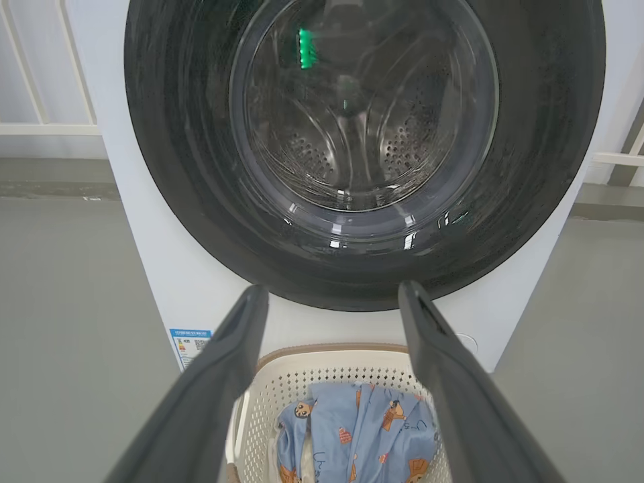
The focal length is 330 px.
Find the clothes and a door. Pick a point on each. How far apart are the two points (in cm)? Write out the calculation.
Clothes: pixel (357, 430), depth ≈ 44.2 cm
Door: pixel (196, 167), depth ≈ 36.4 cm
Offset across the image ≈ 38.3 cm
Depth offset = 44.2 - 36.4 = 7.8 cm
Total distance = sqrt(offset across the image^2 + depth offset^2) = sqrt(38.3^2 + 7.8^2) = 39.1 cm
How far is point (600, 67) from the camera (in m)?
0.303
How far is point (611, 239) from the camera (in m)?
1.134
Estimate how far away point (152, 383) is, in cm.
57.9
